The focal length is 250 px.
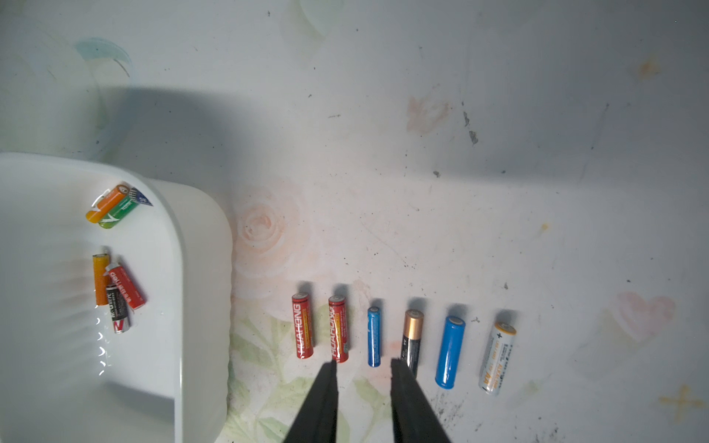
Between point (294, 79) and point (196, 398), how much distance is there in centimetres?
22.4

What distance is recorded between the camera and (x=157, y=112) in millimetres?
205

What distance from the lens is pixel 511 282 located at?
0.592ft

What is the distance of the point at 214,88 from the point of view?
195 millimetres

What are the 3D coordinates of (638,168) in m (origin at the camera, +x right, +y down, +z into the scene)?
(0.182, -0.035, 0.159)

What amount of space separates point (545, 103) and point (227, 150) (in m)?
0.23

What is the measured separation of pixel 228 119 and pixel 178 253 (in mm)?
107

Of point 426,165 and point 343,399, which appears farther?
point 343,399

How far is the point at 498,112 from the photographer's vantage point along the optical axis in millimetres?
167

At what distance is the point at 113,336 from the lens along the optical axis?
0.796 feet

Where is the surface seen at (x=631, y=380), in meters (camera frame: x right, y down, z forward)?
(0.197, 0.102, 0.177)

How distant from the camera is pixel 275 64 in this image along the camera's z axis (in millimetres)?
185

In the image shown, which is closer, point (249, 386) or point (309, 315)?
point (309, 315)

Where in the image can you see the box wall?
[200,268]

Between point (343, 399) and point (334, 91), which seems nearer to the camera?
point (334, 91)

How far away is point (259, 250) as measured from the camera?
0.21 metres

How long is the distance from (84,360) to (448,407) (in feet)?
1.09

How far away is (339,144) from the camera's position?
186mm
